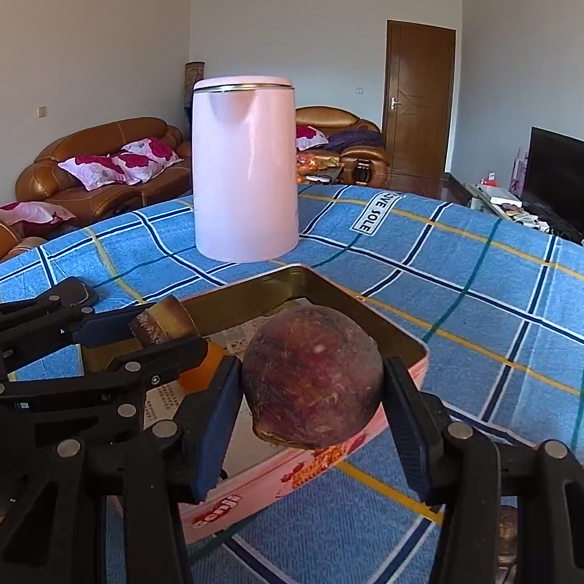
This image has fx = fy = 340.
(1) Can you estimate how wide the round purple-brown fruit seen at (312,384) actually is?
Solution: 46 millimetres
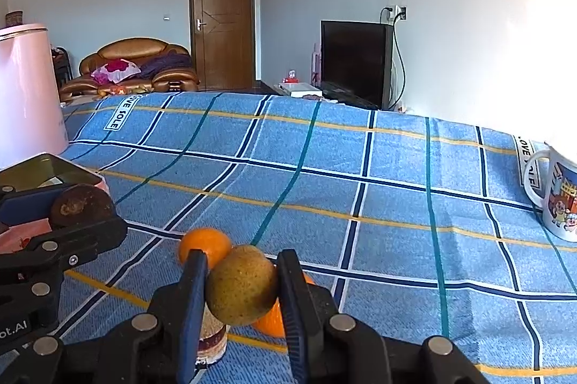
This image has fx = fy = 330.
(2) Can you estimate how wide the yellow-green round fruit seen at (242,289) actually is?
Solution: 27 millimetres
